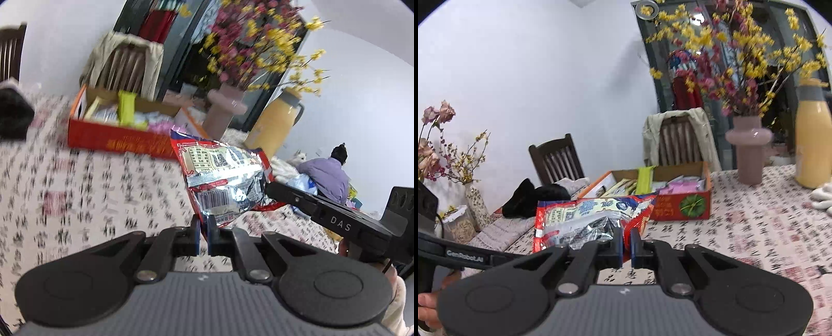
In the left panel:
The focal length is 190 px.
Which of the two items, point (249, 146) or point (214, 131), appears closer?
point (214, 131)

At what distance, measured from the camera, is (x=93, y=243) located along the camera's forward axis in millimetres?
208

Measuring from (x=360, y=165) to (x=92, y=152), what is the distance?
2.677 meters

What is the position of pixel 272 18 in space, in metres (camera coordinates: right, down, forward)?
(0.227, -0.506, 0.459)

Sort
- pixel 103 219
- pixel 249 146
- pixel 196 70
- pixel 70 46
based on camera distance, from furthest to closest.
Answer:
pixel 196 70 → pixel 70 46 → pixel 249 146 → pixel 103 219

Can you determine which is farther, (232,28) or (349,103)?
(349,103)

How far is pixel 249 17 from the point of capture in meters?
0.453

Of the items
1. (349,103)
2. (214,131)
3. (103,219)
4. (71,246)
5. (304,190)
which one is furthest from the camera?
(349,103)

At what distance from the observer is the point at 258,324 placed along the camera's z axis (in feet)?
0.121

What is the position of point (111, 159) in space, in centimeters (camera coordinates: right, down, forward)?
(-18.2, -2.2, 35.1)

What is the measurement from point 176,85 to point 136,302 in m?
3.822

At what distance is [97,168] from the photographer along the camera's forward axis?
316 millimetres

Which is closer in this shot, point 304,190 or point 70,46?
point 304,190

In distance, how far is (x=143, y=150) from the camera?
39.7 centimetres

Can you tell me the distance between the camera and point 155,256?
0.070 metres

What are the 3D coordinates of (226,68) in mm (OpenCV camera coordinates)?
(70, -326, 550)

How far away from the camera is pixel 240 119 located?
2.764 m

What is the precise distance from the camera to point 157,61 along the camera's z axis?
112.1 cm

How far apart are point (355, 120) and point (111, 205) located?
2746 mm

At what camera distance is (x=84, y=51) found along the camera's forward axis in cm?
119.4

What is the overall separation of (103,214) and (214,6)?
262.2 cm

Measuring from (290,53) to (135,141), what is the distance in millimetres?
449

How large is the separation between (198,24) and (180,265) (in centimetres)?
246.9
